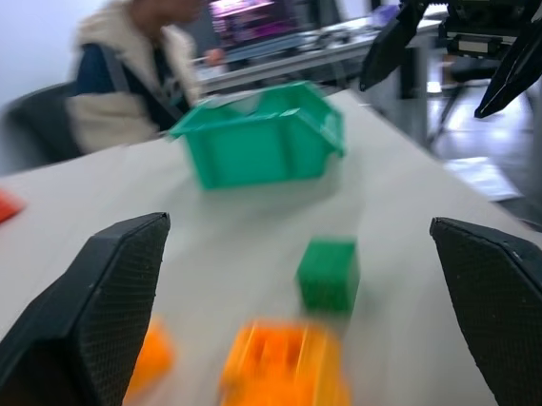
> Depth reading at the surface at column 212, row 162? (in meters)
0.422
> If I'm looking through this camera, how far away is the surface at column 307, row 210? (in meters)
0.365
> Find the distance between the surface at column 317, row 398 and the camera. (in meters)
0.150
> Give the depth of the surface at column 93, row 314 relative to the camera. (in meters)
0.060
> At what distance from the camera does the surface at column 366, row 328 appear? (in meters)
0.216
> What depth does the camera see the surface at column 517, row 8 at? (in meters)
0.222
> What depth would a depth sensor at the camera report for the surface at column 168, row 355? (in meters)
0.223
